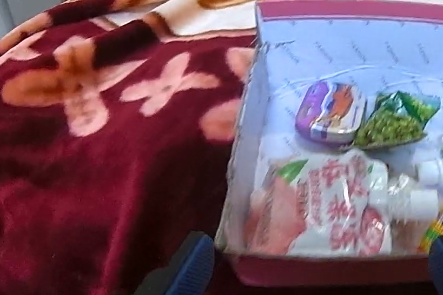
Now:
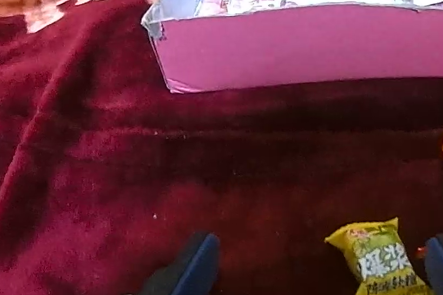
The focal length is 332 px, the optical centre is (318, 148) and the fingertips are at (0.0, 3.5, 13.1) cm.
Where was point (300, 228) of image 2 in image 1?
out of view
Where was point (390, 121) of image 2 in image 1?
out of view
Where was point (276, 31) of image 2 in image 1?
[357, 274]
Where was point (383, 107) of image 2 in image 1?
out of view
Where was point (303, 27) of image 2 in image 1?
[385, 275]
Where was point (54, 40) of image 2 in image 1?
[104, 169]
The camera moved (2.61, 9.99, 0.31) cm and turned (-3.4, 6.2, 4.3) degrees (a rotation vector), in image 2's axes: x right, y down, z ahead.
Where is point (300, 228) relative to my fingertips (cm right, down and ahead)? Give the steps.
In image 1: out of view, so can't triangulate
Estimated depth ≈ 13.7 cm
Right of the camera = (x − centre x) × depth ÷ focal length = (300 − 318) × 13.7 ÷ 332 = -0.7 cm
Down from the camera = (y − centre y) × depth ÷ focal length = (228 − 148) × 13.7 ÷ 332 = 3.3 cm
Offset = (right, down, depth) − fingertips = (-0.7, 3.3, 13.7) − (0.0, 3.5, 13.1) = (-0.7, -0.2, 0.6) cm
Would the fingertips close on that exact spot? maybe
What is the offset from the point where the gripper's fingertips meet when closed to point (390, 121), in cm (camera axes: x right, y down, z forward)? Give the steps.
In image 1: out of view, so can't triangulate
Estimated depth ≈ 16.9 cm
Right of the camera = (x − centre x) × depth ÷ focal length = (390 − 318) × 16.9 ÷ 332 = 3.7 cm
Down from the camera = (y − centre y) × depth ÷ focal length = (121 − 148) × 16.9 ÷ 332 = -1.4 cm
Offset = (right, down, depth) − fingertips = (3.7, -1.4, 16.9) − (0.0, 3.5, 13.1) = (3.7, -4.9, 3.8) cm
Would the fingertips close on that exact spot? no
